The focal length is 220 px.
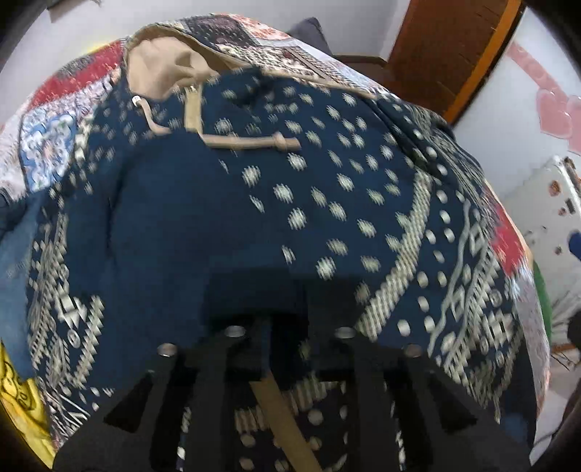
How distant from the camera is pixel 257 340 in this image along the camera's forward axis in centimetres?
7.6

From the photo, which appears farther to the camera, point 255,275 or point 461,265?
point 461,265

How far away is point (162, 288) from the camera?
0.106 m

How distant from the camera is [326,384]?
106mm

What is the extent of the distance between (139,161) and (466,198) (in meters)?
0.282

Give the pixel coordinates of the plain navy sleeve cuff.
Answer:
(242, 251)

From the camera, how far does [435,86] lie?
1.147 metres

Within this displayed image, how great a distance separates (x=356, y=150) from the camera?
176 millimetres

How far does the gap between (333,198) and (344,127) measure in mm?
78

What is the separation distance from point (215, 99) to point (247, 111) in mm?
31

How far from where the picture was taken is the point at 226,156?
14.5cm

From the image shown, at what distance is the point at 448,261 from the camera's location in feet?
0.480

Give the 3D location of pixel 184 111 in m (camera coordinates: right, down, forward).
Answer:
(-0.091, -0.106, 0.154)

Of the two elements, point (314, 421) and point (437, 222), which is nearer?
point (314, 421)

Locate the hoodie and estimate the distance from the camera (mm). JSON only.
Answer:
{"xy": [291, 203], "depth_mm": 147}

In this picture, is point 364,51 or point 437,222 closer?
point 437,222

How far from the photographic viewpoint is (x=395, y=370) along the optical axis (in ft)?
0.192

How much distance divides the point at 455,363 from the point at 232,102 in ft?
0.875

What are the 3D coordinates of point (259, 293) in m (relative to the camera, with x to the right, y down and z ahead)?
(-0.014, 0.026, 0.097)
